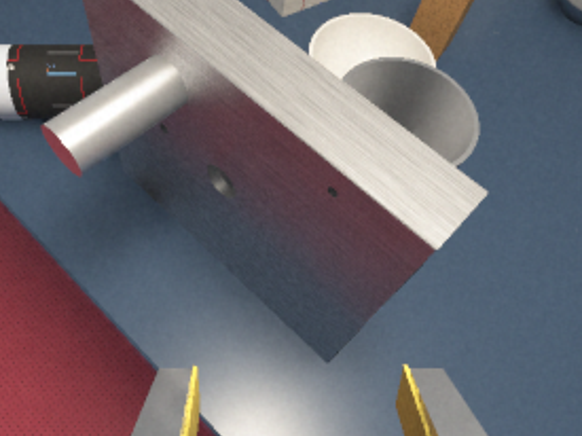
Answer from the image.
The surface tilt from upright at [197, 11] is 90°.
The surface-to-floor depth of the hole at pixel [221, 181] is 0.7 centimeters.
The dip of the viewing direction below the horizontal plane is 60°.
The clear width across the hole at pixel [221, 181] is 2.2 centimeters.
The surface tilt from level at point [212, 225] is 90°.
